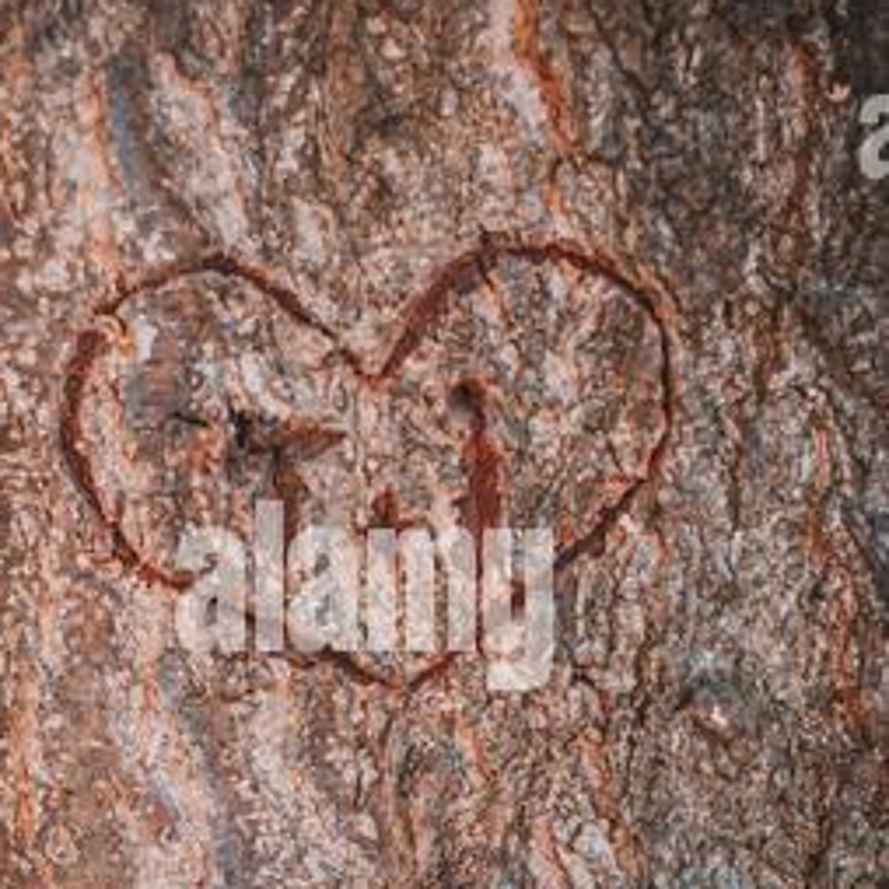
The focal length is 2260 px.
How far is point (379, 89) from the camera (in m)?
0.587
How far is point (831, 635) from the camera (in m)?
0.621
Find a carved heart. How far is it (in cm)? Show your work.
Pixel: (351, 428)
Opposite edges: (64, 428), (666, 386)
Size in pixels = sqrt((666 - 64)**2 + (428 - 386)**2) = 603 px
Real size ~ 16.0 cm
Distance from the camera = focal length * real size / size in pixels = 2260 * 16.0 / 603 = 60.0 cm
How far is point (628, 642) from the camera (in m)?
0.617
